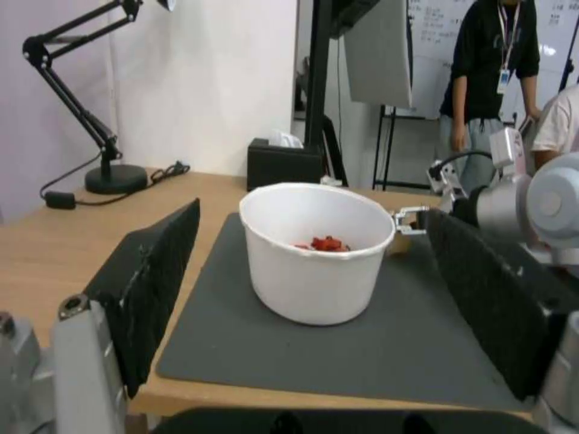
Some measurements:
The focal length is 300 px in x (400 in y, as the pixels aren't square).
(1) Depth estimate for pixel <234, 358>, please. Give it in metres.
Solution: 0.336m, roughly.
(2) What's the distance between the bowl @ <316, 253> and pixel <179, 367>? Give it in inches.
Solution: It's about 7.1in.
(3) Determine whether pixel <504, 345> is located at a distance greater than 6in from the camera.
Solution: nope
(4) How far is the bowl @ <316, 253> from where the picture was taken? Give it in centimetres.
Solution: Looks like 33.8cm.
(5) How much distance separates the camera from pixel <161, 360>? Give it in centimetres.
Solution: Looks like 32.7cm.
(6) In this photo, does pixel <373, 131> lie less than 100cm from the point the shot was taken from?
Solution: nope
